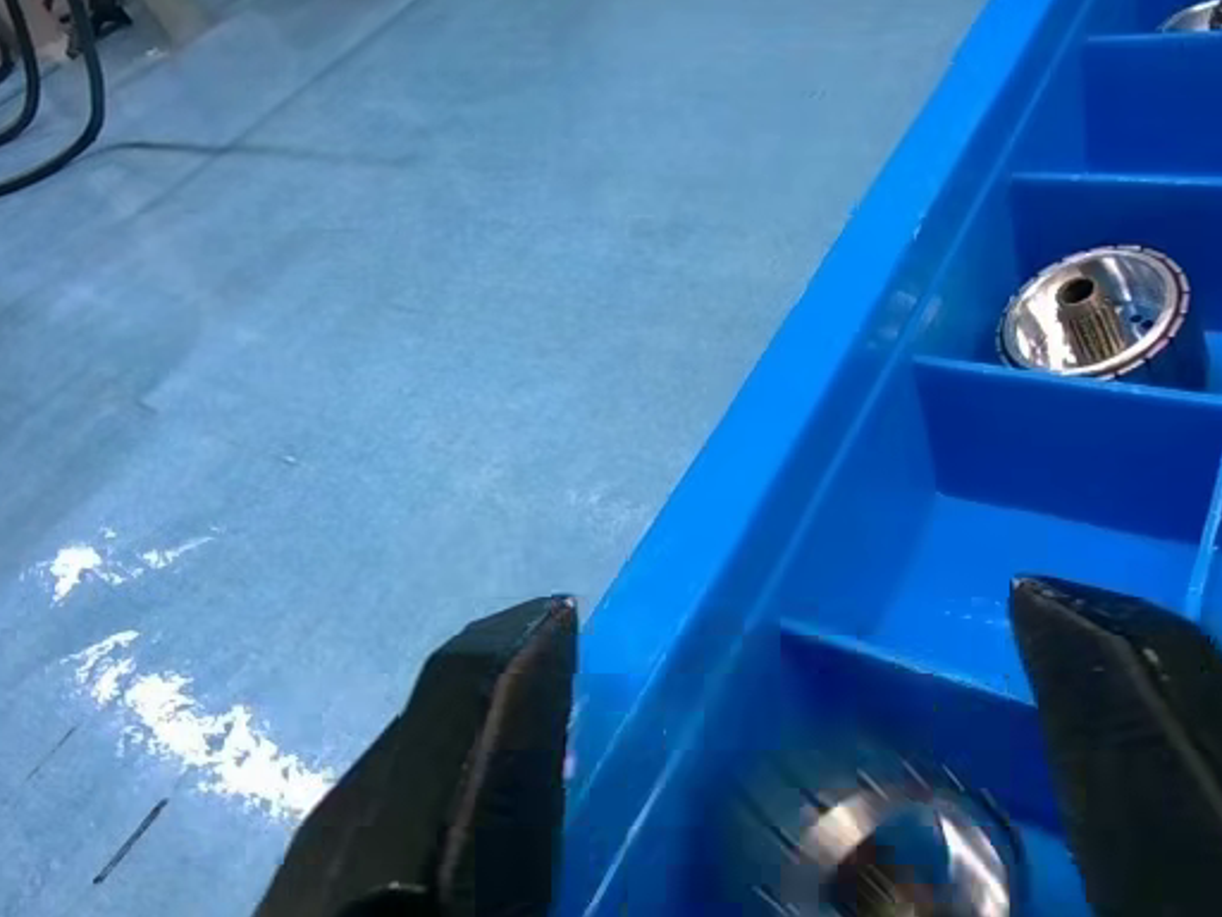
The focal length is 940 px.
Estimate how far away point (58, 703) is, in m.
0.234
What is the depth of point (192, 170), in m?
0.463
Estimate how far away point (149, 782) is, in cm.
20.9
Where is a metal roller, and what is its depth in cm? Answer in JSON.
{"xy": [1103, 314], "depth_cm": 17.3}
